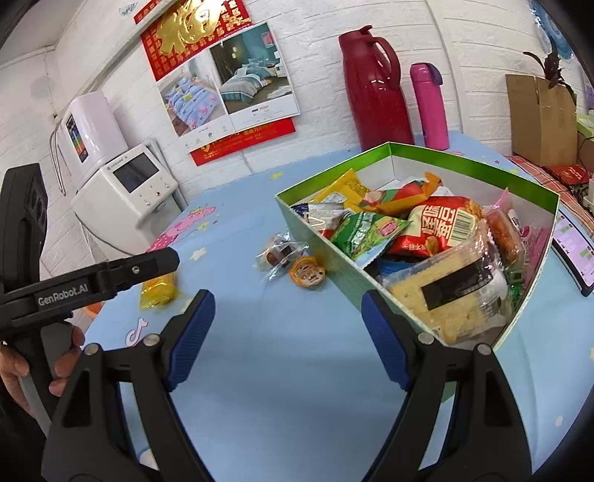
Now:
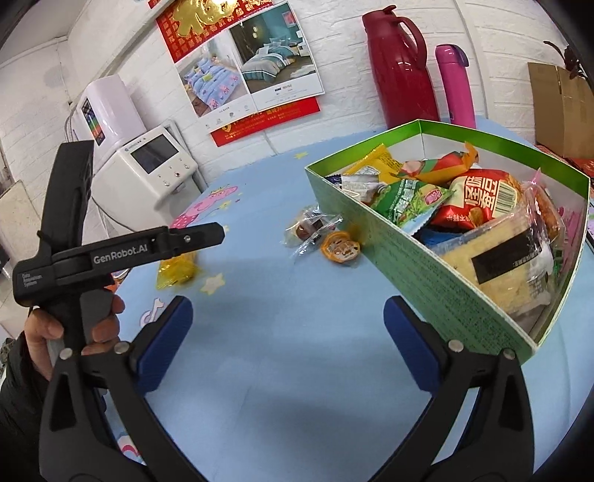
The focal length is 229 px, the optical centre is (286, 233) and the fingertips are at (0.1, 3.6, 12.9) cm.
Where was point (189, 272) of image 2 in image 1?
[169, 294]
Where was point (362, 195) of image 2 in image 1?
[328, 223]
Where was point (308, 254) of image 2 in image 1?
[278, 278]
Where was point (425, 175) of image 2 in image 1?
[385, 204]
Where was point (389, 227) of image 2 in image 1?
[344, 260]
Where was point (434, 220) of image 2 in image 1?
[390, 250]
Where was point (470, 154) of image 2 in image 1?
[430, 182]
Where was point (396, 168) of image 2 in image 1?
[362, 194]
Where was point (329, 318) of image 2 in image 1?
[297, 337]
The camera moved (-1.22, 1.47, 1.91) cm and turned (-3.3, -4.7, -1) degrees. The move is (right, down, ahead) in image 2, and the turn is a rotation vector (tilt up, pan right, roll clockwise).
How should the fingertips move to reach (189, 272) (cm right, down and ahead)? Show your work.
In image 1: (169, 294)
Lens distortion: too large to triangulate
Estimated depth ≈ 28.9 cm
Right of the camera ≈ -13.3 cm
Down from the camera ≈ 5.4 cm
Offset = (right, down, depth) - fingertips = (-13.3, 5.4, 28.9) - (0.1, 3.6, 12.9) = (-13.4, 1.8, 16.0) cm
Is that point where the fingertips would close? no
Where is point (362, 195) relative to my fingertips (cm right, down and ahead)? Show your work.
In image 1: (328, 223)
Lens distortion: too large to triangulate
Estimated depth ≈ 22.3 cm
Right of the camera ≈ 7.8 cm
Down from the camera ≈ -3.8 cm
Offset = (right, down, depth) - fingertips = (7.8, -3.8, 22.3) - (0.1, 3.6, 12.9) = (7.7, -7.4, 9.4) cm
Is that point where the fingertips would close? no
